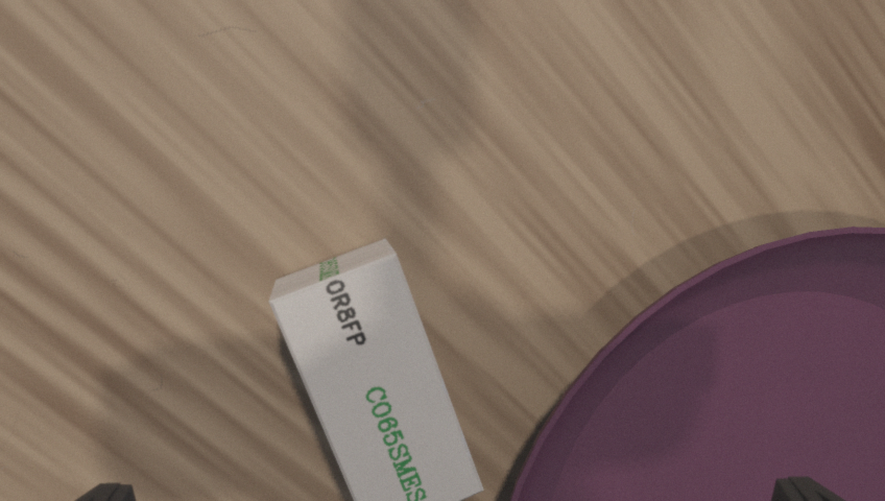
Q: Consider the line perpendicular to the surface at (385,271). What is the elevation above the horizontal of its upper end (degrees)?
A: about 90 degrees
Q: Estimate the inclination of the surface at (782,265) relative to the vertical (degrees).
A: about 53 degrees
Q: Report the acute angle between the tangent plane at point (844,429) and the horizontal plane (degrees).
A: about 0 degrees
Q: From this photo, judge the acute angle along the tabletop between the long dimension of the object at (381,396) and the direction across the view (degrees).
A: about 71 degrees
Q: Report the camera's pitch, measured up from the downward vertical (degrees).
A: about 15 degrees
